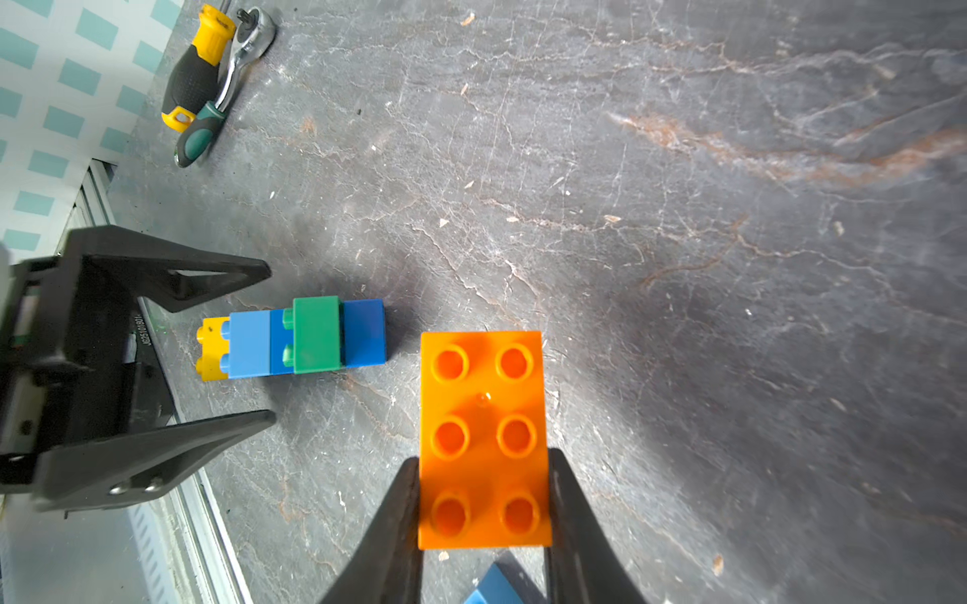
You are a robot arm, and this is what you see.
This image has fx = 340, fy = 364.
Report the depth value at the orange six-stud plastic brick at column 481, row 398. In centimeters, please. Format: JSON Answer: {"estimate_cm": 8.7}
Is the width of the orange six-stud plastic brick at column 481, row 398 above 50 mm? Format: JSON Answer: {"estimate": false}
